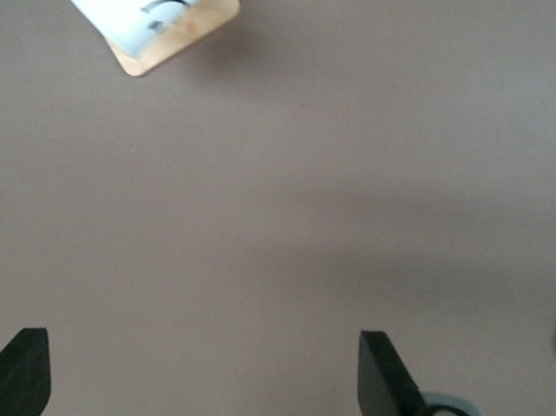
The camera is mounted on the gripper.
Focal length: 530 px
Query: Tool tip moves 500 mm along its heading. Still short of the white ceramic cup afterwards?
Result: no
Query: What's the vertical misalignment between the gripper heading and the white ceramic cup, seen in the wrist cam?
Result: 149 mm up
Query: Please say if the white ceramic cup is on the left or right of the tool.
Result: left
